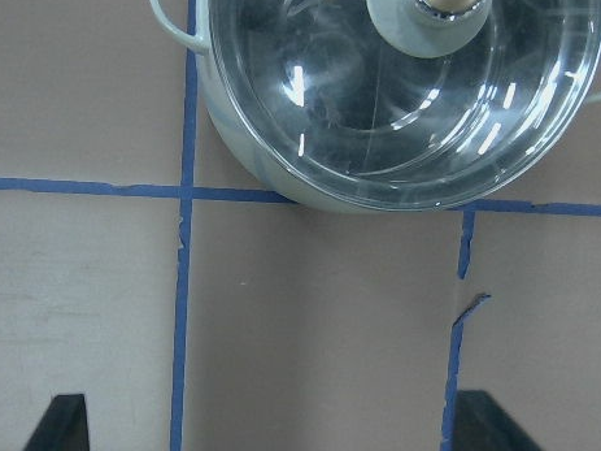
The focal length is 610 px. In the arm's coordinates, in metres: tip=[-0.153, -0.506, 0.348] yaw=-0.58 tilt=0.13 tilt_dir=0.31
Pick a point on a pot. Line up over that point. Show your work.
Pot: at (383, 81)
Going straight down, the gripper lands at: (213, 266)
Error right in the picture ≈ 0.123 m
Error up in the picture ≈ 0.138 m
Picture right, in the arm's axes = (cos(yaw), sin(yaw)) = (cos(-0.58), sin(-0.58)) = (0.836, -0.548)
Picture up, in the arm's axes = (-sin(yaw), cos(yaw)) = (0.548, 0.836)
Move = error right × picture right + error up × picture up = 0.123 × (0.836, -0.548) + 0.138 × (0.548, 0.836) = (0.178, 0.048) m
Goal = tip + move = (-0.153, -0.506) + (0.178, 0.048) = (0.025, -0.458) m
Length of the move = √(0.178² + 0.048²) = 0.184 m
Lined up before moving (within 0.02 m)? 0.184 ≥ 0.02, so no
